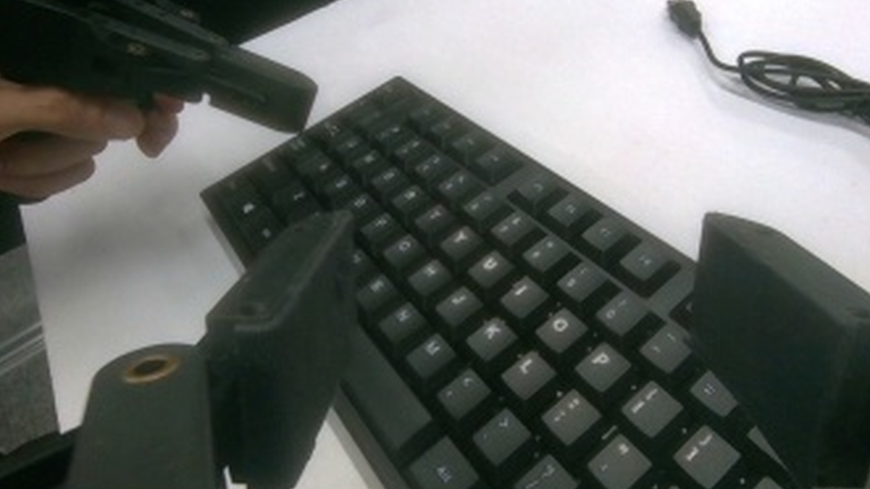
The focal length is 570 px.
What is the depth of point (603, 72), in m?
0.335
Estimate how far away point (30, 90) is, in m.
0.211
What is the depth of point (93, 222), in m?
0.315
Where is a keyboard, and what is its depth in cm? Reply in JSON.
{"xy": [537, 411], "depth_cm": 17.6}
